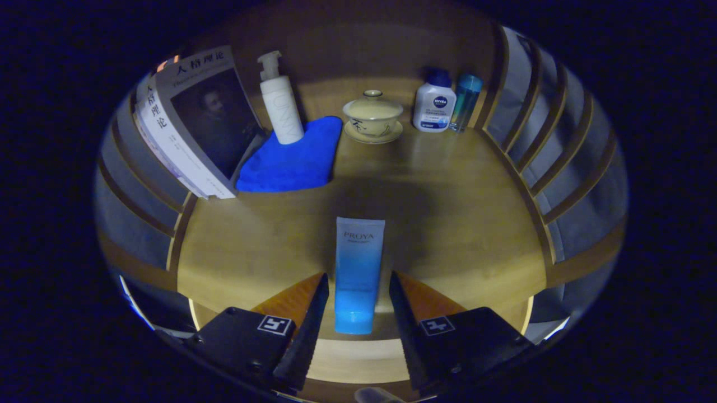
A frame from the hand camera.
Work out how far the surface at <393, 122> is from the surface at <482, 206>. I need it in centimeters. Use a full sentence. The surface at <482, 206> lies at a distance from the surface at <393, 122> of about 16.8 cm.
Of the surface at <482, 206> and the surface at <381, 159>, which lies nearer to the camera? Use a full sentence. Between the surface at <381, 159> and the surface at <482, 206>, the nearer to the camera turns out to be the surface at <482, 206>.
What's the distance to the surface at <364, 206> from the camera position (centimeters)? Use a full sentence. The distance between the lens and the surface at <364, 206> is 19.1 cm.
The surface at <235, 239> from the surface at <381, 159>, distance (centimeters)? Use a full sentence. The surface at <381, 159> lies at a distance from the surface at <235, 239> of about 21.8 cm.
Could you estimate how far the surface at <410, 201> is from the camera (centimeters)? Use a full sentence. Measured from the camera, the surface at <410, 201> is 19.2 cm away.
